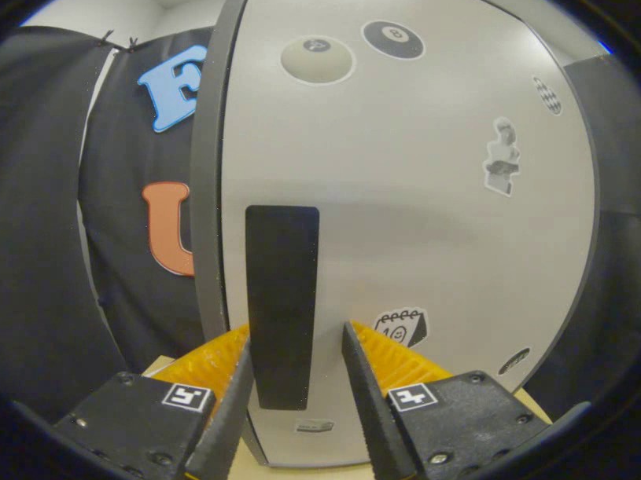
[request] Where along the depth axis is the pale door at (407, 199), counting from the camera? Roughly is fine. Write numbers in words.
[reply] One hundred forty-seven millimetres
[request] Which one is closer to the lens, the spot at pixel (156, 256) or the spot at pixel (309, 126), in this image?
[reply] The spot at pixel (309, 126)
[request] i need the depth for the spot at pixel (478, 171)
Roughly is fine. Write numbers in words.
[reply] One hundred forty-eight millimetres
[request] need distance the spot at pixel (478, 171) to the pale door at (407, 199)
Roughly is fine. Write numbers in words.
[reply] Sixty-five millimetres
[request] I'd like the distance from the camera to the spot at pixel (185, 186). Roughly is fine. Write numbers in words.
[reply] Five hundred forty-seven millimetres
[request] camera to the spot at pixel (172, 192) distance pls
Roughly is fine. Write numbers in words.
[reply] Five hundred forty-nine millimetres
